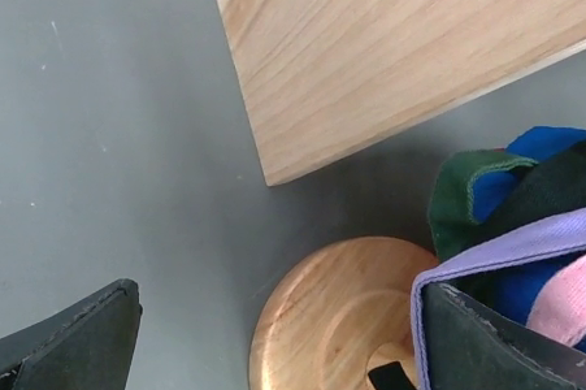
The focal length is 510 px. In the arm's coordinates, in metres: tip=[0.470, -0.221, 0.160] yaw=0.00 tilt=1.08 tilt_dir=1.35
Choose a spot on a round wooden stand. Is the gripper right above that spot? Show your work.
Round wooden stand: pixel (335, 319)
Spot straight below the gripper: (183, 301)
Gap right in the picture ≈ 0.083 m
Gap up in the picture ≈ -0.009 m
Picture right, in the arm's axes = (cos(yaw), sin(yaw)) = (cos(0.00), sin(0.00)) = (1.000, 0.000)
Picture up, in the arm's axes = (-sin(yaw), cos(yaw)) = (0.000, 1.000)
Move = gap right × picture right + gap up × picture up = 0.083 × (1.000, 0.000) + (-0.009) × (0.000, 1.000) = (0.083, -0.009) m
New position = tip + move = (0.470, -0.221) + (0.083, -0.009) = (0.553, -0.230) m
Distance to move = √(0.083² + (-0.009)²) = 0.083 m
Lined up (within 0.02 m)? 0.083 ≥ 0.02, so no
